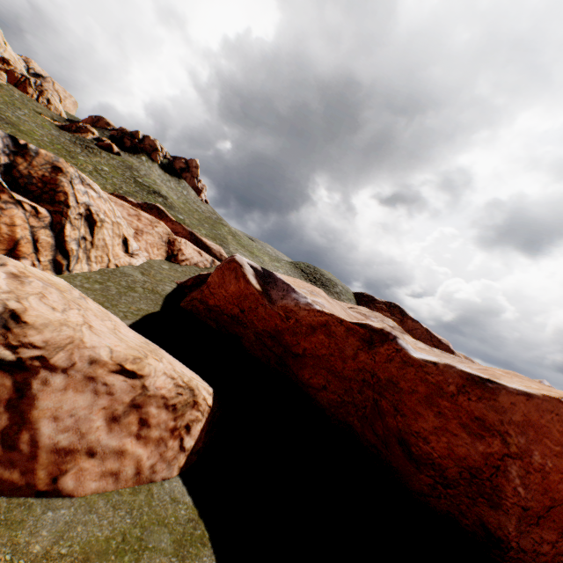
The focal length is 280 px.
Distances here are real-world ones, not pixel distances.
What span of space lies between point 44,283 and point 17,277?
3.22ft

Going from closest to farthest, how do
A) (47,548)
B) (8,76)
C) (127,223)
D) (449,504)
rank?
(47,548)
(449,504)
(127,223)
(8,76)

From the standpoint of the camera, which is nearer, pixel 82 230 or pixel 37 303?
pixel 37 303

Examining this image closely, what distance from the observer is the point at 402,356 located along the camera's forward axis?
1355 cm

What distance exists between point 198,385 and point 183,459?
2.56m

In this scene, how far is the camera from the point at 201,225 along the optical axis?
50156mm

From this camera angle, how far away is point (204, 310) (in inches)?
810

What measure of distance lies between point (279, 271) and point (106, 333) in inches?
1740

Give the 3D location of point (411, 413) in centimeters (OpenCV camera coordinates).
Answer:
(615, 624, 1335)

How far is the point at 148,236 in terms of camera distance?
27.4 m

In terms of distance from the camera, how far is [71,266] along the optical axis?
17.7 metres

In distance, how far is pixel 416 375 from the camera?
13086mm

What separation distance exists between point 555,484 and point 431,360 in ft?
20.9

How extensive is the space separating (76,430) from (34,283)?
566 centimetres

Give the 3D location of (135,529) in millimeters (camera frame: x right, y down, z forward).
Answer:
(-3980, 6728, 7648)

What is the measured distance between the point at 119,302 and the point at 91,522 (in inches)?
487

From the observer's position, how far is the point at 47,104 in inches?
2370

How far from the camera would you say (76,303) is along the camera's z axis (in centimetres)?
1159

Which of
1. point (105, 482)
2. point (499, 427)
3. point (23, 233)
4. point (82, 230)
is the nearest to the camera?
point (105, 482)

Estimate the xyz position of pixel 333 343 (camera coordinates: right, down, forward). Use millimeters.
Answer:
(2918, 3458, 15695)

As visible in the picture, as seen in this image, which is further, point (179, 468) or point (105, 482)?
point (179, 468)

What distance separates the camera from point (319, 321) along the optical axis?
51.4ft

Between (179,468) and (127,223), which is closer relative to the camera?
(179,468)
